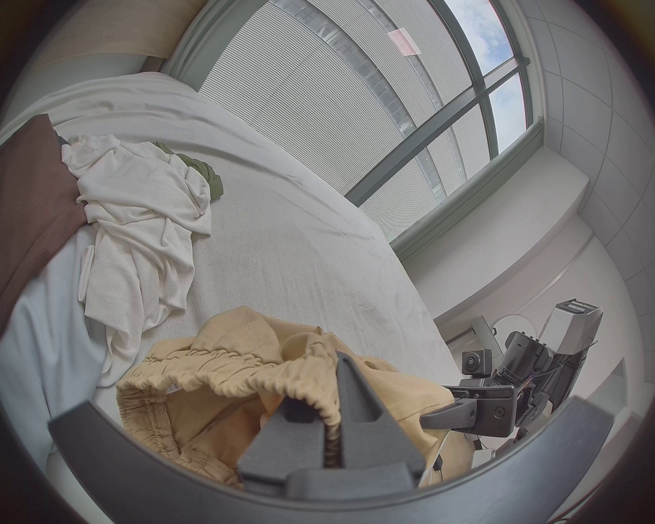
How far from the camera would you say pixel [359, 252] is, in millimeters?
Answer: Around 675 millimeters.
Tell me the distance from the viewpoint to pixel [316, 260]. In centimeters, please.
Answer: Around 40.6 centimeters.
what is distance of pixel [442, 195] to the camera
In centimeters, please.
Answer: Around 154.2 centimeters.
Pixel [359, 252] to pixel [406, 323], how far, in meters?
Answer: Around 0.316 meters.
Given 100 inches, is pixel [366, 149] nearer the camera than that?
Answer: Yes.
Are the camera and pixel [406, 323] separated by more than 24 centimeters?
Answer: Yes.
